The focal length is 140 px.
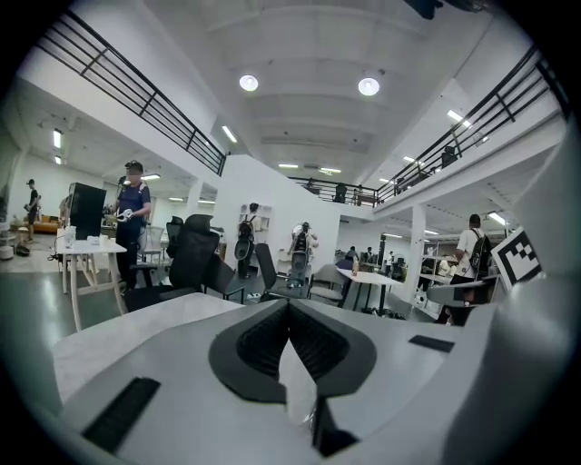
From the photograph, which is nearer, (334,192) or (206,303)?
(206,303)

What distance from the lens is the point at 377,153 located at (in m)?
4.528

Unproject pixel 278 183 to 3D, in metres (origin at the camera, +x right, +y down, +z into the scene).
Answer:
(-0.294, -1.377, 3.624)

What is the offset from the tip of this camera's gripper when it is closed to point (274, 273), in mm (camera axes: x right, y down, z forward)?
(-150, 351, 1211)

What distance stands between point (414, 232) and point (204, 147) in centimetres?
595.3

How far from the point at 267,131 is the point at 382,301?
7045 mm

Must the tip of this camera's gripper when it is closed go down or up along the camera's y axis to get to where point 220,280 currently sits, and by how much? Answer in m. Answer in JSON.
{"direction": "down", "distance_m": 0.361}

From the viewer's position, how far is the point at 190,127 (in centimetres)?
255.0

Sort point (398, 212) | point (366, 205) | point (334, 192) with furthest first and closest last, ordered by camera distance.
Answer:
point (334, 192)
point (366, 205)
point (398, 212)

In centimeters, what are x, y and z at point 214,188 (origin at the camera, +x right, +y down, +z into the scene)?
(-230.9, -139.2, 385.4)

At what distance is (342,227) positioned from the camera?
5213 millimetres

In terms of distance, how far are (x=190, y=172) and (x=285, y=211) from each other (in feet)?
8.711

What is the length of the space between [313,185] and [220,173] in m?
3.546

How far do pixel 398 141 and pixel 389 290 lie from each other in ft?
15.501

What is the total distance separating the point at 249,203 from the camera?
3.614m

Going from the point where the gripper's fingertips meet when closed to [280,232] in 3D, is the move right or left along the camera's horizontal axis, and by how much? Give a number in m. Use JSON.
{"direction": "left", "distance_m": 0.210}

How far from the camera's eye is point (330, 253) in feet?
10.958

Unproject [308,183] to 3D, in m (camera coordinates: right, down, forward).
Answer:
(0.784, -2.007, 5.367)

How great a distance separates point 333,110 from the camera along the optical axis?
369.8 cm

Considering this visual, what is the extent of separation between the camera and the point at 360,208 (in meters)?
4.542

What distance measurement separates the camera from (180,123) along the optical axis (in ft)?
7.182

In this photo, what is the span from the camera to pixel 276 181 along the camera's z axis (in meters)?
3.634

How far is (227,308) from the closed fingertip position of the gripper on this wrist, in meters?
0.521

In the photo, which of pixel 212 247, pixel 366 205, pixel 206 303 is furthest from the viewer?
pixel 366 205

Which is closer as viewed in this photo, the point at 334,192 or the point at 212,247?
the point at 212,247

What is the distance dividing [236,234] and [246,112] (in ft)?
16.094

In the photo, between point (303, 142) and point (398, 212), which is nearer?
point (398, 212)
